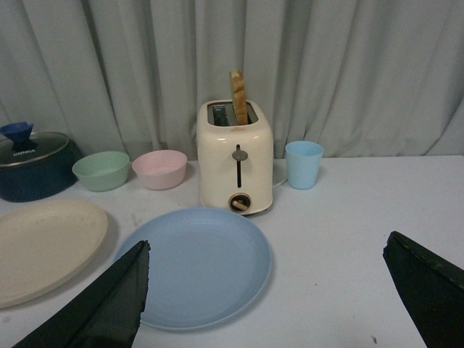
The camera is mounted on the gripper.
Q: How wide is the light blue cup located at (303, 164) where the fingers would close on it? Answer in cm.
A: About 6.5 cm
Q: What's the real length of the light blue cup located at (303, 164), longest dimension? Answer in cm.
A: About 10.4 cm
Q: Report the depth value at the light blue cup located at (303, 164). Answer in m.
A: About 0.572 m
